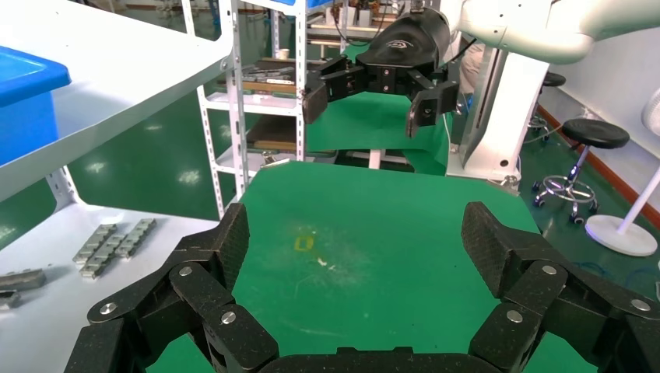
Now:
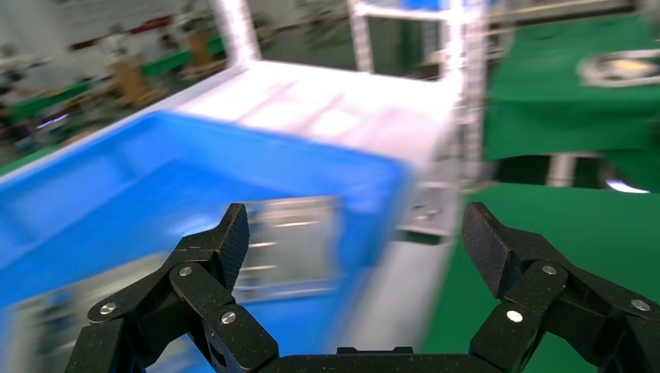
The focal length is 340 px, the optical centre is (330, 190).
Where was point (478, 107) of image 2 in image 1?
[304, 101]
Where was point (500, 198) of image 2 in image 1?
[292, 173]
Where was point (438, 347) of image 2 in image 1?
hidden
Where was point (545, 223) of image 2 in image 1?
[323, 194]
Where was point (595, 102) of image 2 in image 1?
[395, 106]
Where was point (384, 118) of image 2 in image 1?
[143, 66]
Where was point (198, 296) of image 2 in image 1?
on the gripper
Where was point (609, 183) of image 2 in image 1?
hidden
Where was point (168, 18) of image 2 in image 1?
out of view
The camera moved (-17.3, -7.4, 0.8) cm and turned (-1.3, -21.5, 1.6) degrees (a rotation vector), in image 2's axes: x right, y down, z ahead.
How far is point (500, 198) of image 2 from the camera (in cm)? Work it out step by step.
In image 1: (292, 173)
Lens distortion: small
Corrected for the turn = (292, 173) rotated by (1.3, 21.5, -1.6) degrees = (421, 164)
Parallax in x = 421 − 500 = -79 px
Pixels from centre = 421 − 330 = 91 px
Depth = (focal length × move right − pixels from centre × move ahead) ÷ parallax = (340 × (-17.3) − 91 × 0.8) ÷ (-79) = (-5882 − 72.8) ÷ (-79) = -5954.8 ÷ (-79) = 75.4 cm
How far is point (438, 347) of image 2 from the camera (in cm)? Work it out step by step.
In image 1: hidden, so can't triangulate
Depth by eye ≈ 48.6 cm
